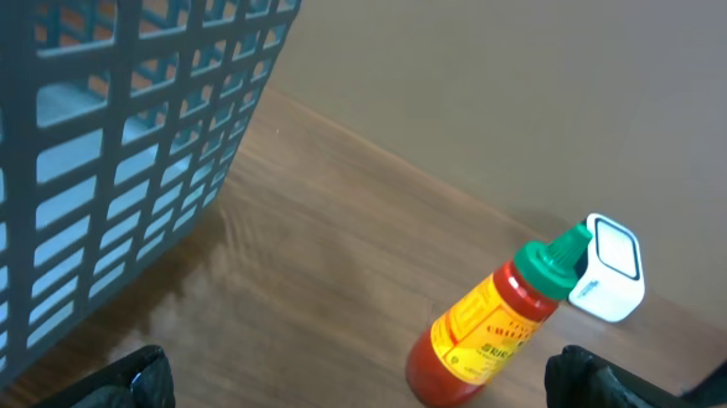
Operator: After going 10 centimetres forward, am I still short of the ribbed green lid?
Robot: Yes.
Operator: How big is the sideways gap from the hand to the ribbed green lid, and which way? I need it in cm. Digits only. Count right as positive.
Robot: 11.3
